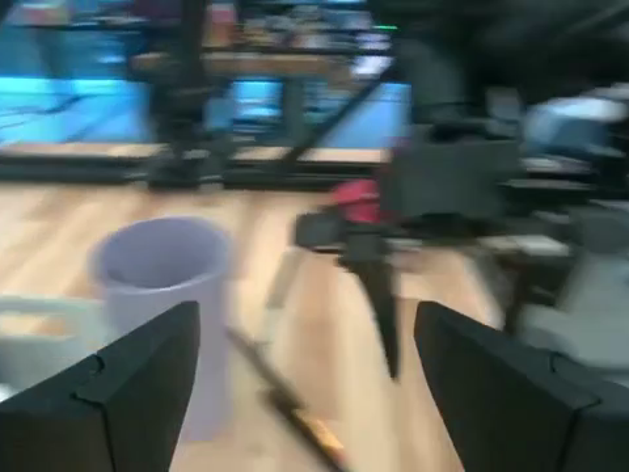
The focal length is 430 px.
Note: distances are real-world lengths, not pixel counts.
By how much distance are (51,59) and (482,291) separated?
4773 millimetres

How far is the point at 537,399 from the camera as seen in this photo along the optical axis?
2.71 inches

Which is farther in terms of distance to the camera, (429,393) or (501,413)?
(429,393)

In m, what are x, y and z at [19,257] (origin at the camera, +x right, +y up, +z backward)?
(-0.323, -0.024, -0.434)

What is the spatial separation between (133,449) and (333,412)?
9.89 inches

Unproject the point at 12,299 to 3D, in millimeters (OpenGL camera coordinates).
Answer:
(-205, -43, -268)

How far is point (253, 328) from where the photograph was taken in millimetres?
363

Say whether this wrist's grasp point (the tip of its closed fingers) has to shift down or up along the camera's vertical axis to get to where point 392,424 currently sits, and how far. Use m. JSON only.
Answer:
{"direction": "down", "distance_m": 0.107}

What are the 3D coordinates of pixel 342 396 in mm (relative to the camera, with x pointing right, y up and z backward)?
(20, -116, -307)

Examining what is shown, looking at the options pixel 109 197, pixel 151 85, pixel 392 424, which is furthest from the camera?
pixel 109 197

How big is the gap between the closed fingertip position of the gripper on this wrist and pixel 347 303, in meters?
0.294

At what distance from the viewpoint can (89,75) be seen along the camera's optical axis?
4010 mm

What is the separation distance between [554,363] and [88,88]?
4.823 m

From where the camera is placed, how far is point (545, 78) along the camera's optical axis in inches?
8.54

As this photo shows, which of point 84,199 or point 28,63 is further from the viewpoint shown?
point 28,63

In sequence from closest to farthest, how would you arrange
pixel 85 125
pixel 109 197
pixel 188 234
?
pixel 188 234, pixel 109 197, pixel 85 125

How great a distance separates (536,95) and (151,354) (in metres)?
0.228

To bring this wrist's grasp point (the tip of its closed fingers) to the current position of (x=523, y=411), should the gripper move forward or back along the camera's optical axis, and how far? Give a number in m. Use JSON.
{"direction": "back", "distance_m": 0.038}

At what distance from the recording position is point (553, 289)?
0.220 meters

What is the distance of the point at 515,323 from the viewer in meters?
0.233

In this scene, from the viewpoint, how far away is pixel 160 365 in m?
0.073

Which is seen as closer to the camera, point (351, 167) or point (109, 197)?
point (109, 197)

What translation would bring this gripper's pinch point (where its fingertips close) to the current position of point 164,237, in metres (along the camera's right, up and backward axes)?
(-0.094, 0.019, -0.146)

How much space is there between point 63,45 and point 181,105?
4.355 m

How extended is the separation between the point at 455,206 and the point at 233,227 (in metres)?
0.354

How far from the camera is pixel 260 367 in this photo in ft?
1.065

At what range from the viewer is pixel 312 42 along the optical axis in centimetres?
184.9
